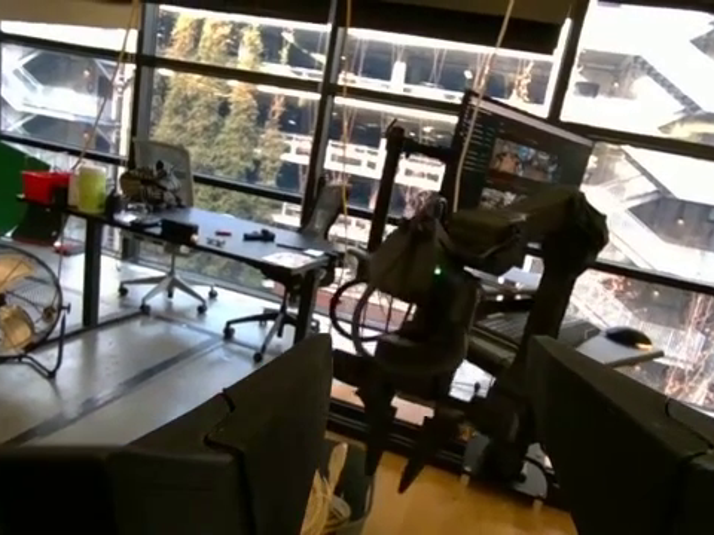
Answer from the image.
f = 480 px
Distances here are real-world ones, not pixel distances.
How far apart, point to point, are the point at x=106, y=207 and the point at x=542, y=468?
I get 7.5 feet.
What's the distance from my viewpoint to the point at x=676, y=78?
About 9.3 feet.
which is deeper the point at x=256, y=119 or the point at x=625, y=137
The point at x=256, y=119 is further.
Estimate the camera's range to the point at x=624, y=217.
It's 10.0 feet away.
